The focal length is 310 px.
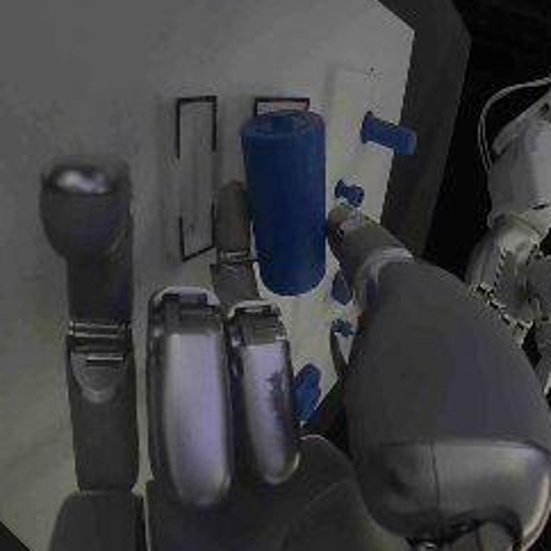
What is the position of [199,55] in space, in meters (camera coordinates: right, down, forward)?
(-0.033, -0.072, 0.113)

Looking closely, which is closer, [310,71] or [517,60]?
[310,71]

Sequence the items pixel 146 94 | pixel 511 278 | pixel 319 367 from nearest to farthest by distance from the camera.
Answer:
pixel 146 94
pixel 511 278
pixel 319 367

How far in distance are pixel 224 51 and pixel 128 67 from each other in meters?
0.044

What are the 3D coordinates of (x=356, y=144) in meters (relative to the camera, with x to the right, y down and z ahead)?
(0.063, -0.083, 0.229)

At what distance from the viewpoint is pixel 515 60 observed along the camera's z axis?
920 mm

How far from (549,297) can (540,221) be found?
0.077 meters

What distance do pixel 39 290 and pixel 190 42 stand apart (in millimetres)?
95

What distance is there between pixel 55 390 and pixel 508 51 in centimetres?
156.1

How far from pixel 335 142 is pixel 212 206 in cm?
11.0

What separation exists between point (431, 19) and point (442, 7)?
58 mm

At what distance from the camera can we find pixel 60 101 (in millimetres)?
81

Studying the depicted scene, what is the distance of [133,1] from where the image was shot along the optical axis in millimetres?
86

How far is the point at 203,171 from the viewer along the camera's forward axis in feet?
0.407

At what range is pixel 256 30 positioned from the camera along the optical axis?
128 mm

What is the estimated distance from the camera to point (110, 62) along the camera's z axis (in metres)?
0.089

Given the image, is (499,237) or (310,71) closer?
(310,71)

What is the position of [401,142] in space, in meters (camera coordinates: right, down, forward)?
(0.092, -0.079, 0.205)

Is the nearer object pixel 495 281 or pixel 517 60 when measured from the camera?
pixel 495 281

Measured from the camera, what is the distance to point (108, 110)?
0.309 ft

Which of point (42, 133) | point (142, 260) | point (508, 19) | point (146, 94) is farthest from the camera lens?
point (508, 19)

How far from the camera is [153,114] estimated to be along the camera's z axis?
10.8 cm

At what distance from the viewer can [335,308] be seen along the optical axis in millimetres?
313
